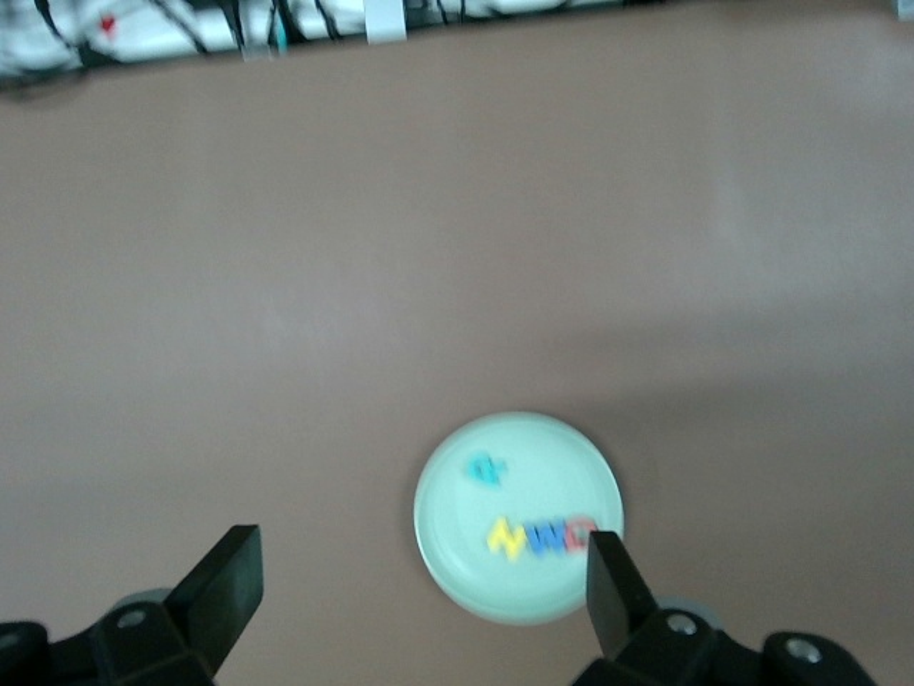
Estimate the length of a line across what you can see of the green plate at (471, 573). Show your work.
True size ≈ 20.5 cm
Edges: (464, 607), (566, 425)
Apparent size = √((566 - 464)² + (607 - 425)²) = 209 px
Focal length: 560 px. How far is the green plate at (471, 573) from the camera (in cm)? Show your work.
Distance from the camera = focal length · true size / apparent size = 560 · 20.5 / 209 = 54.9 cm
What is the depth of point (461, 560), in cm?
55.5
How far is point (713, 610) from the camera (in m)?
0.556
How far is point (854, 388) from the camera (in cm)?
54.6
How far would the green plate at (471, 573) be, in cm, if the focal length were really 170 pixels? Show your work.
Distance from the camera = focal length · true size / apparent size = 170 · 20.5 / 209 = 16.7 cm
